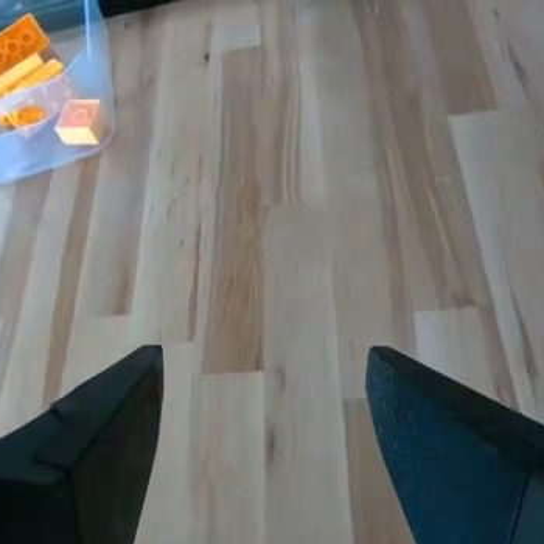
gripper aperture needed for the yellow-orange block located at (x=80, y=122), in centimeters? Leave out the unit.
3.4
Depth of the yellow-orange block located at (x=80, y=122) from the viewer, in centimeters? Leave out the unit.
38.8
